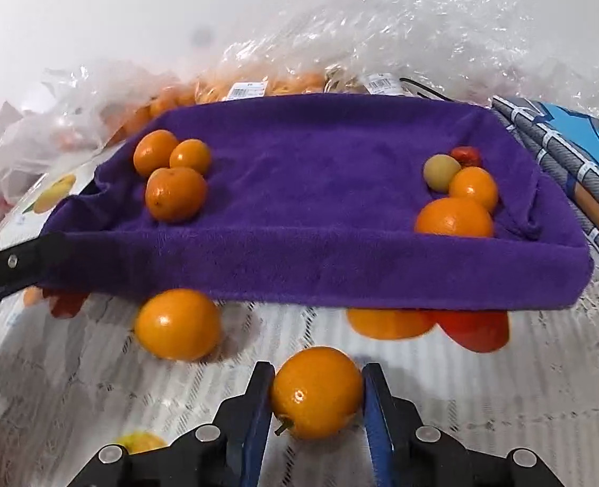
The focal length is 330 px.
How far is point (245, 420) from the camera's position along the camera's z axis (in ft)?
0.256

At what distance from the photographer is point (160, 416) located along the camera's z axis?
0.119 metres

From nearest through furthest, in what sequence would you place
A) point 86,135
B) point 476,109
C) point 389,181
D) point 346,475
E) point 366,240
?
point 346,475 < point 366,240 < point 389,181 < point 476,109 < point 86,135

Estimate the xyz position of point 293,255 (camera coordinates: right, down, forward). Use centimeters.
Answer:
(-0.3, 0.5, 14.2)

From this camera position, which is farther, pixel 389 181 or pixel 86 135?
pixel 86 135

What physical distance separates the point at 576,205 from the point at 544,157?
0.048 m

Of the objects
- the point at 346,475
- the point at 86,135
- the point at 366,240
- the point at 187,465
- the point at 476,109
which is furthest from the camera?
the point at 86,135

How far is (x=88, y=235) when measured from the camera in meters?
0.163

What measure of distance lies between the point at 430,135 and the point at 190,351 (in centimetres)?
25.5

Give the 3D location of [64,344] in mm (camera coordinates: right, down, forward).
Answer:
(-143, 54, 152)

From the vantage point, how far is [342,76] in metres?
0.350

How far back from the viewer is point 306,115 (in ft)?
0.976

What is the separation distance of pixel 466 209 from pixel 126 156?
269 millimetres

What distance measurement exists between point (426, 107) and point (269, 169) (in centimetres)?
15.9

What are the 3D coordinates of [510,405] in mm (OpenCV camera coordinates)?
(90, 66, 105)

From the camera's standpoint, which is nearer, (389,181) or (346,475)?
(346,475)

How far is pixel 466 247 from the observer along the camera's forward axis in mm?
127

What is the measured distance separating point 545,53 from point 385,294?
1.527 ft

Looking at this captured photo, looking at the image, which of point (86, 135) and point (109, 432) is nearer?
point (109, 432)

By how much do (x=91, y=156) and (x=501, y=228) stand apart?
1.484 feet

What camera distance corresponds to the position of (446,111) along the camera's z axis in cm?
26.5

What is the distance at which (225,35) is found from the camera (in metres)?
0.401

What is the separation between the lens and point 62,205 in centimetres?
19.6
